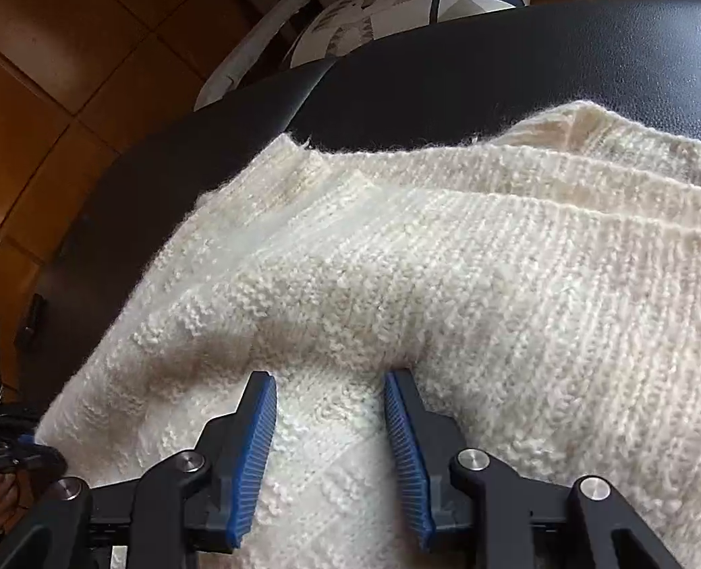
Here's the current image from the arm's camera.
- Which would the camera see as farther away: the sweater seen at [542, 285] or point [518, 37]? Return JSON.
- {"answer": "point [518, 37]"}
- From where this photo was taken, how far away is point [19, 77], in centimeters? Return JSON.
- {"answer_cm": 76.5}
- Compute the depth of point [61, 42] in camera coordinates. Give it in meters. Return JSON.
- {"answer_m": 0.827}
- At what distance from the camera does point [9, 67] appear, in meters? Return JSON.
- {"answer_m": 0.733}
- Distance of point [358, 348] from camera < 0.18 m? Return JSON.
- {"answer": true}
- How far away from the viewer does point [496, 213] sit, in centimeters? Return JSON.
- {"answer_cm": 13.3}
